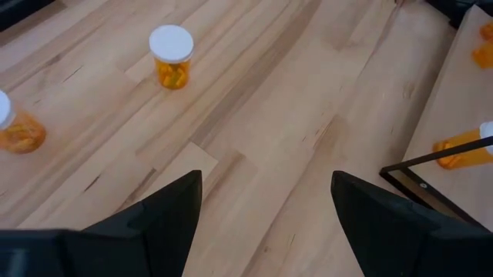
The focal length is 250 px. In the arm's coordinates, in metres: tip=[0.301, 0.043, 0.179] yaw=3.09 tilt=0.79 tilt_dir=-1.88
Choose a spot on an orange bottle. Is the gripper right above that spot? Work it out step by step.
Orange bottle: pixel (478, 157)
Where the gripper would land: (215, 223)
Gap right in the image ≈ 0.292 m
Gap up in the image ≈ 0.070 m
Image right, in the arm's axes = (cos(yaw), sin(yaw)) = (cos(3.09), sin(3.09)) = (-0.999, 0.052)
Image up, in the arm's axes = (-sin(yaw), cos(yaw)) = (-0.052, -0.999)
Move = gap right × image right + gap up × image up = 0.292 × (-0.999, 0.052) + 0.070 × (-0.052, -0.999) = (-0.295, -0.055) m
New position = tip + move = (0.301, 0.043) + (-0.295, -0.055) = (0.006, -0.012) m
Length of the move = √((-0.295)² + (-0.055)²) = 0.300 m
Lined up (within 0.02 m)? 0.300 ≥ 0.02, so no
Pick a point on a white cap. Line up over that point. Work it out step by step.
White cap: pixel (170, 38)
Where the gripper would land: (215, 223)
Gap right in the image ≈ -0.067 m
Gap up in the image ≈ 0.179 m
Image right, in the arm's axes = (cos(yaw), sin(yaw)) = (cos(3.09), sin(3.09)) = (-0.999, 0.052)
Image up, in the arm's axes = (-sin(yaw), cos(yaw)) = (-0.052, -0.999)
Move = gap right × image right + gap up × image up = -0.067 × (-0.999, 0.052) + 0.179 × (-0.052, -0.999) = (0.058, -0.182) m
New position = tip + move = (0.301, 0.043) + (0.058, -0.182) = (0.359, -0.139) m
Length of the move = √(0.058² + (-0.182)²) = 0.191 m
Lined up to begin with (within 0.02 m)? 0.191 ≥ 0.02, so no
